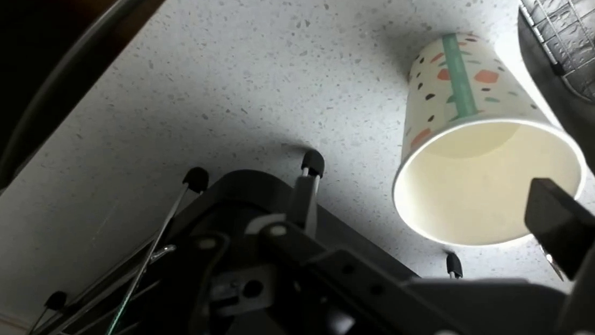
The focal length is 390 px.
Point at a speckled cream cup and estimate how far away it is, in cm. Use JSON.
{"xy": [483, 141], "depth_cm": 24.3}
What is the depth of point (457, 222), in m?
0.219
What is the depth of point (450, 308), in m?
0.086
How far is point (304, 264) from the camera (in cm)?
9.3
